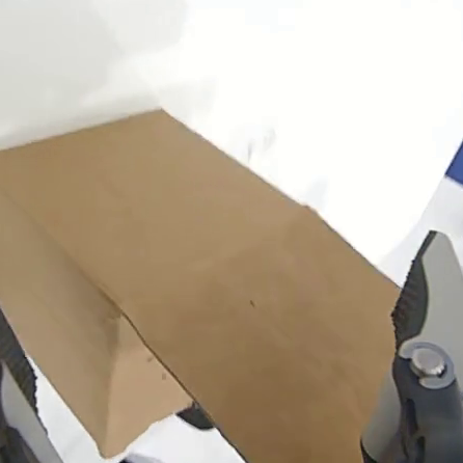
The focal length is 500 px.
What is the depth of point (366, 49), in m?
0.30
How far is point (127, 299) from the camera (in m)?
0.13
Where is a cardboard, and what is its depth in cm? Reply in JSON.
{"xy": [155, 275], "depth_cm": 13.8}
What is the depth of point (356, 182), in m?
0.43
